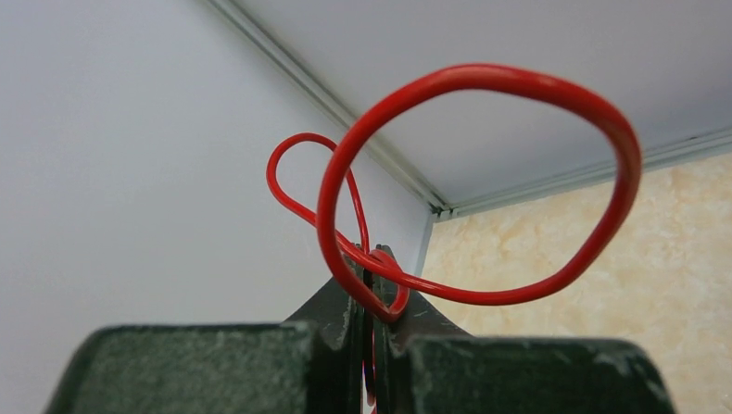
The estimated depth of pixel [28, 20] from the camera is 428 millimetres.
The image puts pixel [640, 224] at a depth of 482 millimetres.
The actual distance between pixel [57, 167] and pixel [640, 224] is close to 664 millimetres.
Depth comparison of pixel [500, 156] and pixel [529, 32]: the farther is pixel [500, 156].
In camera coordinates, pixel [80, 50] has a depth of 455 millimetres.
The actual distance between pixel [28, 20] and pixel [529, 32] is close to 572 millimetres.
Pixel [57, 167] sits 416 millimetres from the camera.
